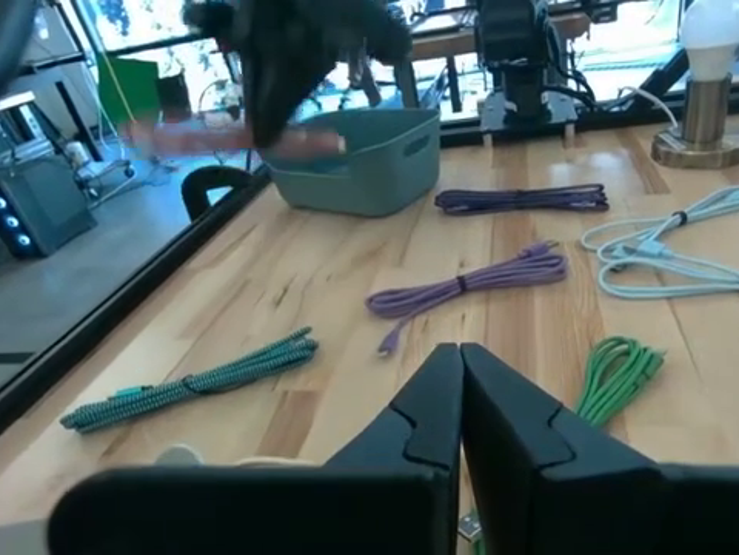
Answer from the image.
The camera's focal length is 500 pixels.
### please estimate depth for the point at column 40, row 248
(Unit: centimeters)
313.2 centimeters.

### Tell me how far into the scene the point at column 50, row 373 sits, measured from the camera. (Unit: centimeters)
40.4 centimeters.

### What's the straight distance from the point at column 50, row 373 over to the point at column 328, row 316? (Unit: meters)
0.218 meters.

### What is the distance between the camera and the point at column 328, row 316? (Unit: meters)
0.393 meters.

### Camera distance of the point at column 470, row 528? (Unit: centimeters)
19.0 centimeters.

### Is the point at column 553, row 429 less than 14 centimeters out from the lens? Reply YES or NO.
YES.

